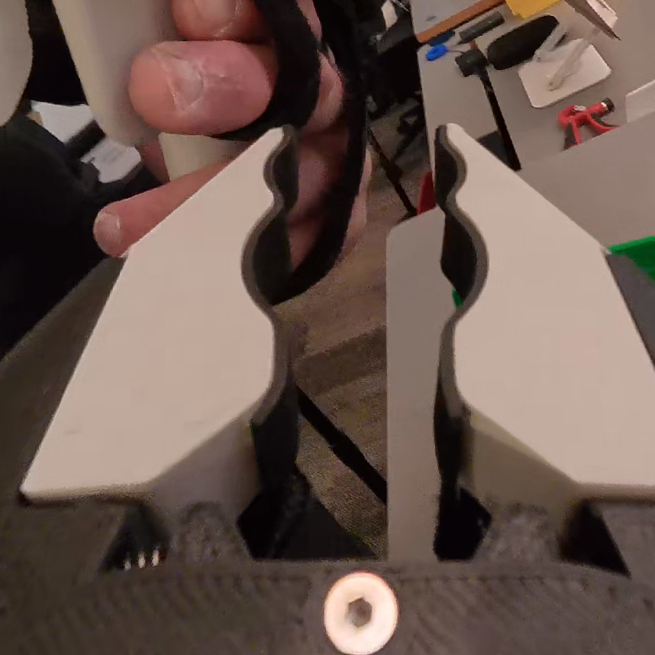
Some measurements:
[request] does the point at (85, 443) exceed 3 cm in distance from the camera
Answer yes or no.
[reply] yes
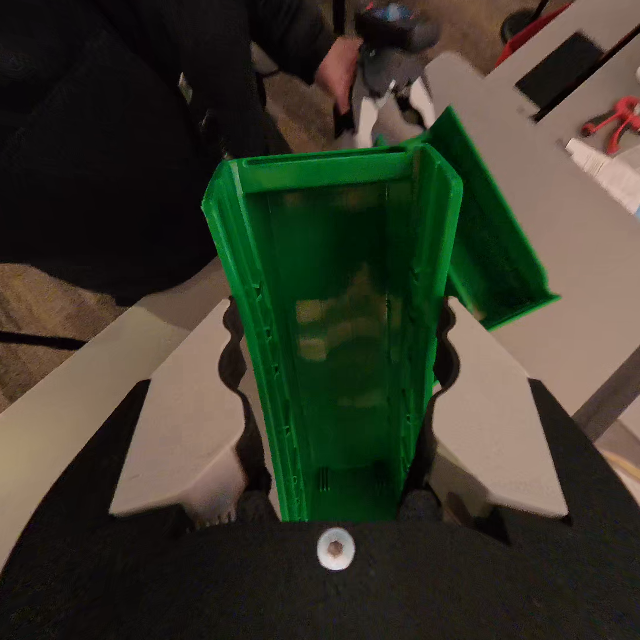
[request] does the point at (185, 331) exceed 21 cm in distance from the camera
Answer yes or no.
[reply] yes
